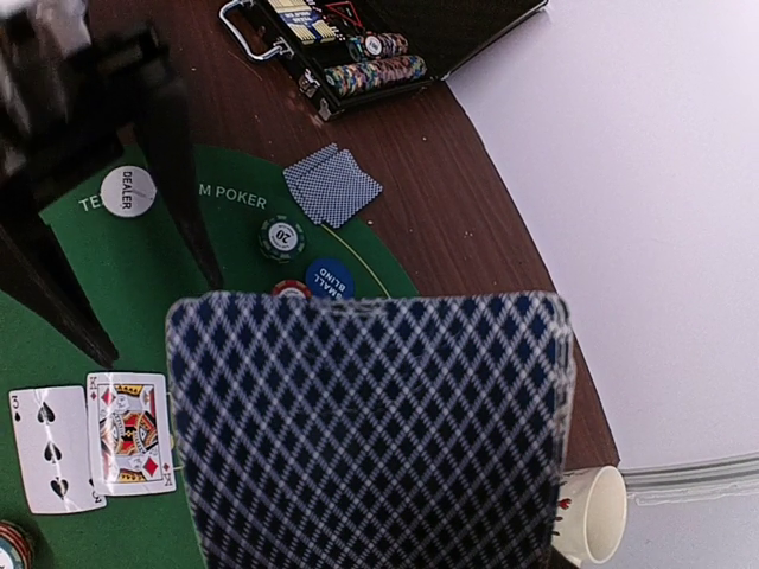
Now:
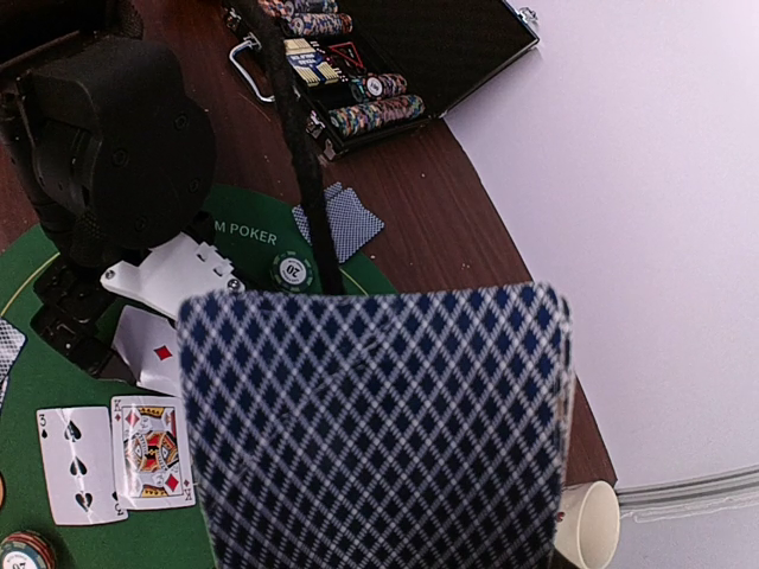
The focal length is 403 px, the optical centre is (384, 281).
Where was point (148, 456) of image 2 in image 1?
[125, 438]
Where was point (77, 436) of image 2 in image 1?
[51, 419]
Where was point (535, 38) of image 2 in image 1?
[543, 0]
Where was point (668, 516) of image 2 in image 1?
[671, 500]
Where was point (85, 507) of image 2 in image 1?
[62, 495]
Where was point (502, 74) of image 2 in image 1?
[508, 36]
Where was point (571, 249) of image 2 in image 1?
[578, 219]
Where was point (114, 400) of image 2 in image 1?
[89, 377]
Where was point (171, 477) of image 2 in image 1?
[149, 460]
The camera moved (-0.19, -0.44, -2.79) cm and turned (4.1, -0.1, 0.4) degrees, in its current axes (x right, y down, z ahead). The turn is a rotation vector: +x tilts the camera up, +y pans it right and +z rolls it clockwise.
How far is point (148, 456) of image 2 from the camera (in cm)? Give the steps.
Match in image 1: (125, 438)
Lens distortion: too large to triangulate
Depth by eye ≈ 23.8 cm
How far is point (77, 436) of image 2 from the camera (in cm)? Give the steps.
Match in image 1: (51, 419)
Lens distortion: too large to triangulate
Depth by eye ≈ 21.1 cm
